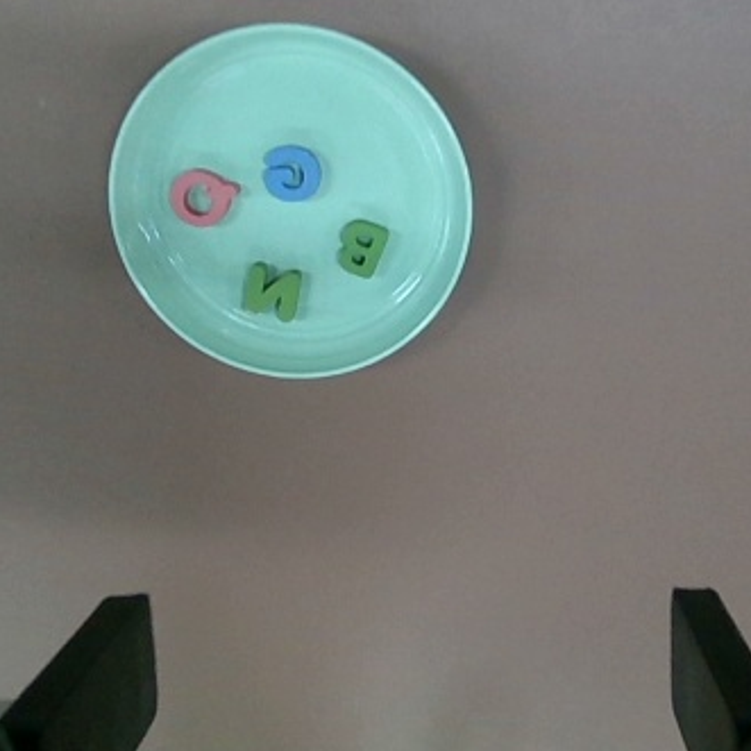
The estimated width of the mint green plate is 20 centimetres.
Measured from the camera, the mint green plate is 48 centimetres away.
